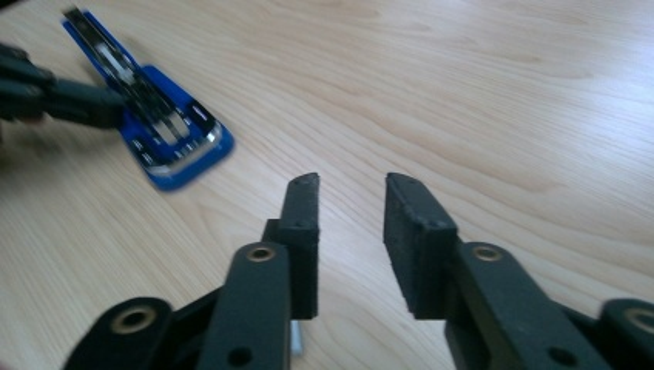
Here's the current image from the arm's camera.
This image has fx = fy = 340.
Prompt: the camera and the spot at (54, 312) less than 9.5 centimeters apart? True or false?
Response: False.

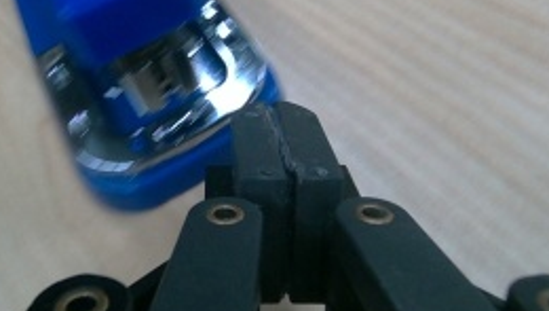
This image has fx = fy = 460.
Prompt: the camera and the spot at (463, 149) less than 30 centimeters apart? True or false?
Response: True.

